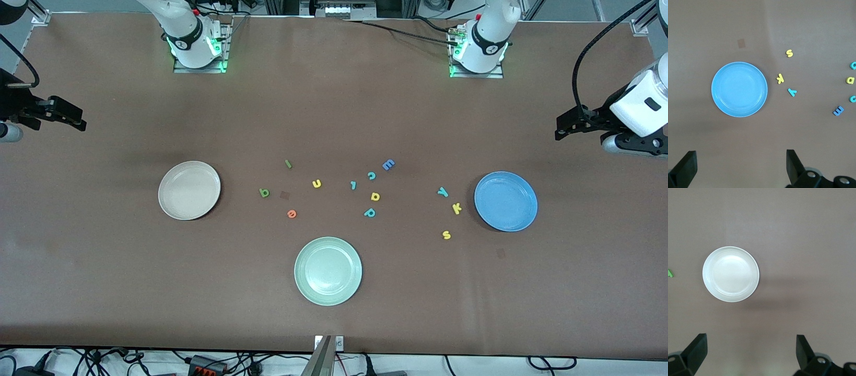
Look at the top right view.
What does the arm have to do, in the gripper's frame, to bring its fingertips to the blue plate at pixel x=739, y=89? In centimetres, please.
left: 3 / up: 5 / forward: 40

